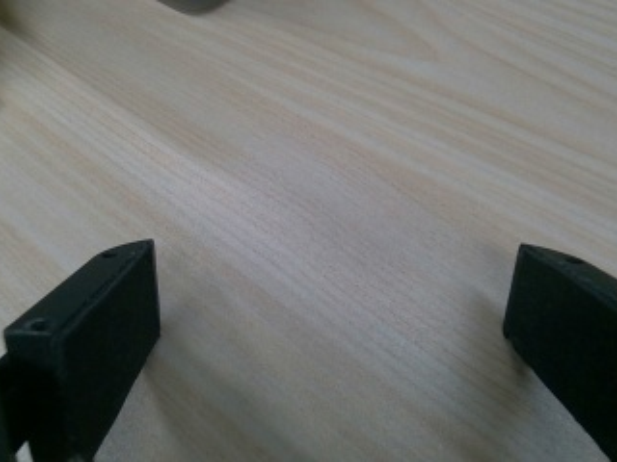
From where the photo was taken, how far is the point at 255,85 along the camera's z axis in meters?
0.139

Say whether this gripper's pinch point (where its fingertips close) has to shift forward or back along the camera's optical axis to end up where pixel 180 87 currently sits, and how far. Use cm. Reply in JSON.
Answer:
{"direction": "forward", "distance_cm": 2.5}

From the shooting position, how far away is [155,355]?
0.317 feet

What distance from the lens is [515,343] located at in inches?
3.86

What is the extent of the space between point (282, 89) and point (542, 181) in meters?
0.085

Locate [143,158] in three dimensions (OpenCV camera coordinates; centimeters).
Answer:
(-4.9, -2.2, 12.3)

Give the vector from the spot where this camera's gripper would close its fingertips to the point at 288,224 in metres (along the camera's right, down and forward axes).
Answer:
(-0.010, -0.008, 0.002)

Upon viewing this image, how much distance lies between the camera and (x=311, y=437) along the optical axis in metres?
0.090

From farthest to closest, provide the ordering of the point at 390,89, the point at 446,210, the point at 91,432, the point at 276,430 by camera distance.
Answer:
the point at 390,89, the point at 446,210, the point at 276,430, the point at 91,432

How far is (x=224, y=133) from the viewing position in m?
0.129

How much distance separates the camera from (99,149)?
0.124 metres

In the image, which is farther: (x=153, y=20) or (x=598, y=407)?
(x=153, y=20)

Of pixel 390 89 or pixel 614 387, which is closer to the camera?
pixel 614 387

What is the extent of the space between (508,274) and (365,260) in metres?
0.037

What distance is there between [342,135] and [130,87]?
7.3 cm

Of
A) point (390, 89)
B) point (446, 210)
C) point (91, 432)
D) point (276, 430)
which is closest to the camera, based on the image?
point (91, 432)

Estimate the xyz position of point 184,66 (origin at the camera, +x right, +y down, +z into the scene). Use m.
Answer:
(-0.043, -0.057, 0.142)

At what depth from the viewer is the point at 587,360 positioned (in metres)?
0.068

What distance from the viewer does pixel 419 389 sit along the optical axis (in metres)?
0.096

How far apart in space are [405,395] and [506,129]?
0.089 m

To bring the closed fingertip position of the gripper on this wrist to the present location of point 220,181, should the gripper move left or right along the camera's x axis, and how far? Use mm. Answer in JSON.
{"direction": "left", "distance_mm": 29}

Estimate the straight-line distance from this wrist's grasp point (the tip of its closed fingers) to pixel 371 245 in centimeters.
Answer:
1.3

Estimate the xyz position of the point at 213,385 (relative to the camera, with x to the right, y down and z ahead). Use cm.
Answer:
(-2.2, 3.5, 9.4)

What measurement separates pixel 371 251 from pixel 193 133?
0.065 metres

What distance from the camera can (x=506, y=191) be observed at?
0.403 ft

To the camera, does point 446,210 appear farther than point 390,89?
No

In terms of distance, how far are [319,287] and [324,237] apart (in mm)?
14
